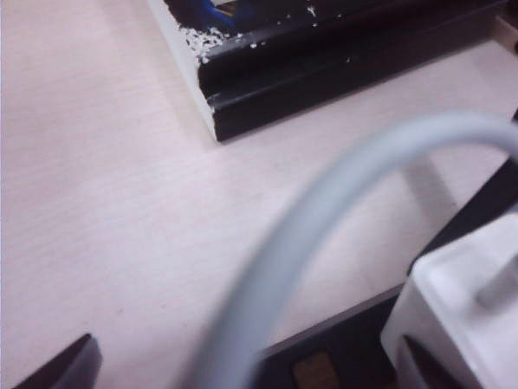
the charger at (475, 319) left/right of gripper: Right.
